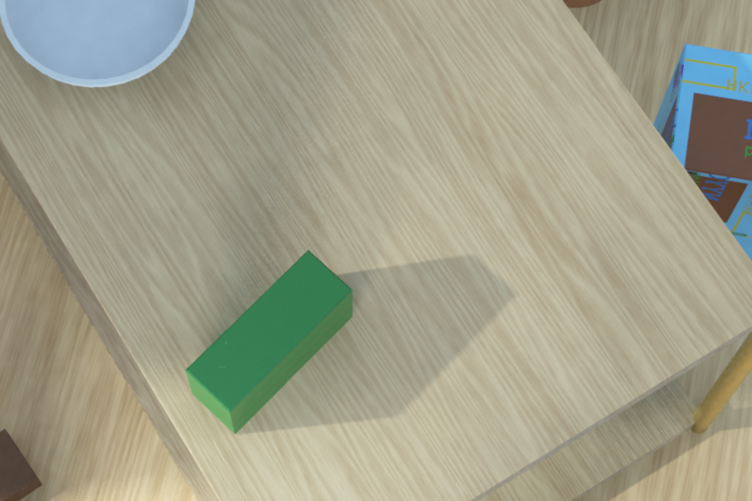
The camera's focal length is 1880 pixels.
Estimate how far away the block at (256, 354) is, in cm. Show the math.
Actual size ~ 8.5 cm
Edges: (205, 406), (336, 276)
Apparent size = sqrt((336 - 205)**2 + (406 - 276)**2) = 185 px
Depth = focal length * actual size / apparent size = 1880 * 8.5 / 185 = 86.4 cm
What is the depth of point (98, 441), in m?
1.113
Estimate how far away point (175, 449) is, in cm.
109.7
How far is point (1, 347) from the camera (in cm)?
113.2
